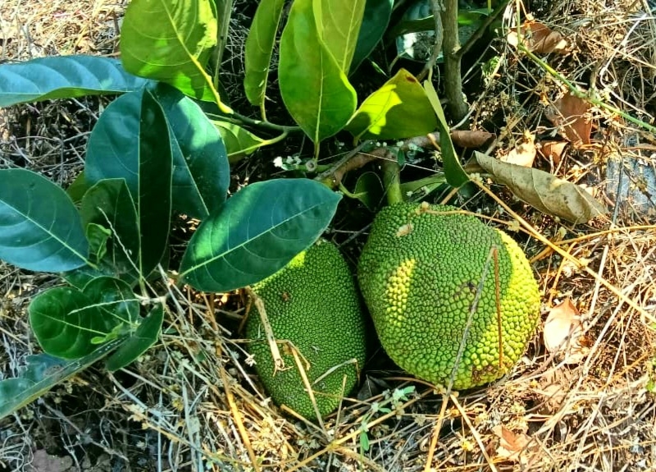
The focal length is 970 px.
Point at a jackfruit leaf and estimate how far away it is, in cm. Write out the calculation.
Position in the image: (138, 166)
Edges: (122, 95), (157, 264)
Span in the image = sqrt((157 - 122)^2 + (264 - 95)^2) = 173 px
Actual span ≈ 15.9 cm
Depth = focal length * actual span / span in the image = 970 * 15.9 / 173 = 89.2 cm
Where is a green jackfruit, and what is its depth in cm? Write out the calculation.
Position in the image: (444, 293)
Edges: (377, 214), (512, 365)
Span in the image = sqrt((512 - 377)^2 + (365 - 214)^2) = 203 px
Actual span ≈ 20.3 cm
Depth = focal length * actual span / span in the image = 970 * 20.3 / 203 = 97.0 cm
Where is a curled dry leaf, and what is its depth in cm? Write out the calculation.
Position in the image: (544, 190)
Edges: (476, 159), (603, 213)
Span in the image = sqrt((603 - 476)^2 + (213 - 159)^2) = 138 px
Actual span ≈ 14.7 cm
Depth = focal length * actual span / span in the image = 970 * 14.7 / 138 = 103.3 cm
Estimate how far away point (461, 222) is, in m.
1.002
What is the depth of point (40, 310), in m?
0.839
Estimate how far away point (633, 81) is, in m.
1.148
